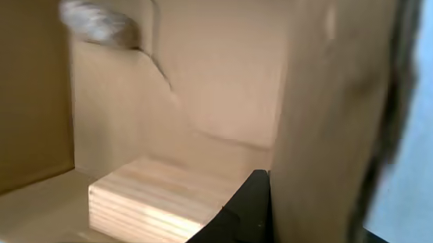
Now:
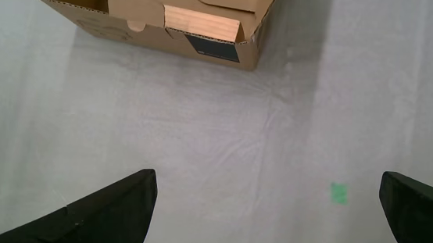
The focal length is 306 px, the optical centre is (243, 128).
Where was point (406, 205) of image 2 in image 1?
on the gripper
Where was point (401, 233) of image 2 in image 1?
on the gripper
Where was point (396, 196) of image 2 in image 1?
on the gripper
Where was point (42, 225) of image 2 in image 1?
on the gripper
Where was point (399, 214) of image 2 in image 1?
on the gripper
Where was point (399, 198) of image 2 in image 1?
on the gripper
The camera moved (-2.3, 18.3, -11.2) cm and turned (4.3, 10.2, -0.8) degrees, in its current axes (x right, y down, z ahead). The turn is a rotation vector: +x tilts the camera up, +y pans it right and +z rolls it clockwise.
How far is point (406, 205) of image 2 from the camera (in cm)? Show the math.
Match in image 1: it moves with the camera, so can't triangulate
Depth ≈ 9.2 cm
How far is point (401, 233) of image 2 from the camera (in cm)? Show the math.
Match in image 1: it moves with the camera, so can't triangulate
Depth ≈ 9.5 cm
